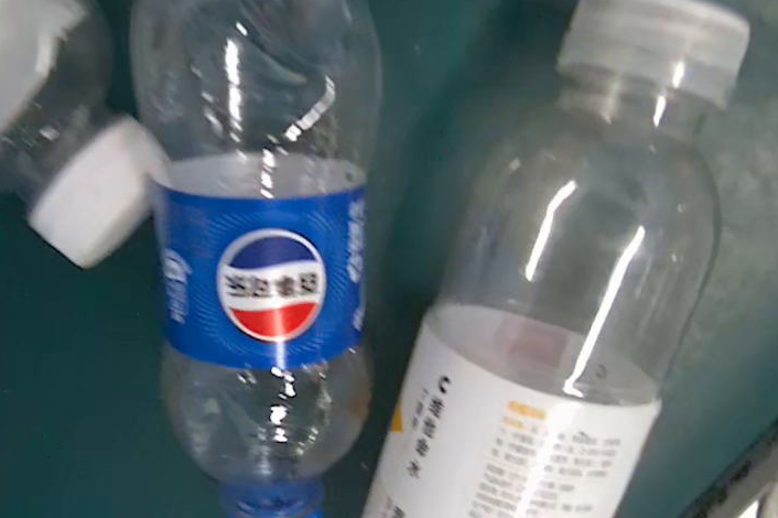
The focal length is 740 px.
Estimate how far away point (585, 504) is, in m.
0.19
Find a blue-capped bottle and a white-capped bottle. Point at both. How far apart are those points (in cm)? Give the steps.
Blue-capped bottle: pixel (252, 56), depth ≈ 16.9 cm
White-capped bottle: pixel (591, 230), depth ≈ 17.5 cm
Difference in the image plane ≈ 8.7 cm
Depth difference = 17.5 - 16.9 = 0.6 cm
Straight-line distance = √(difference in the image plane² + depth difference²) = √(8.7² + 0.6²) = 8.7 cm
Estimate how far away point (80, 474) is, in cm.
27.5
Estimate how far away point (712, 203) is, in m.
0.18
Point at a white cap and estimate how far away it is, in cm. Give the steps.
Location: (649, 33)
Edge pixels: (572, 18), (741, 59)
Apparent size = √((741 - 572)² + (59 - 18)²) = 174 px
Real size ≈ 3.8 cm
Distance from the camera = focal length · real size / apparent size = 740 · 3.8 / 174 = 16.2 cm
